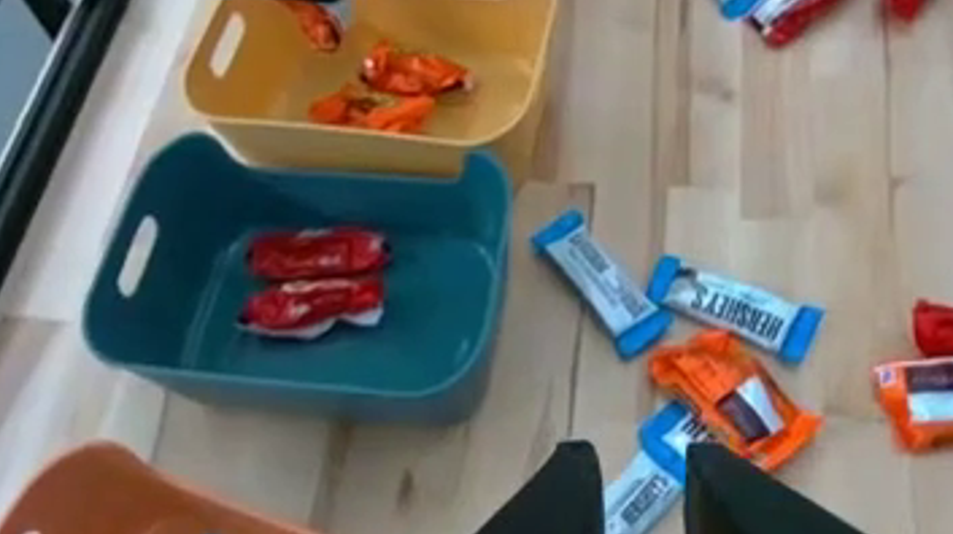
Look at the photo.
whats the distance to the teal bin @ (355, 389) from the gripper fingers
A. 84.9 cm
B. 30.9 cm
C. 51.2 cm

B. 30.9 cm

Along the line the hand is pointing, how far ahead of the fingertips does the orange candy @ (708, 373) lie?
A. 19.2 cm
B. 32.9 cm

B. 32.9 cm

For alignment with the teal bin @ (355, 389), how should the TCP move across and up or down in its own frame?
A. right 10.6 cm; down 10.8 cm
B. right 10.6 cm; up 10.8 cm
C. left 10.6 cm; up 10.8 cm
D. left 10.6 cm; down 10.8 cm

D. left 10.6 cm; down 10.8 cm

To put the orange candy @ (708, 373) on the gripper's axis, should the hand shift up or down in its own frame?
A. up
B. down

B. down

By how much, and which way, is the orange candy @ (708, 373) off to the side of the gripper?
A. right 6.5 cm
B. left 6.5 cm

A. right 6.5 cm

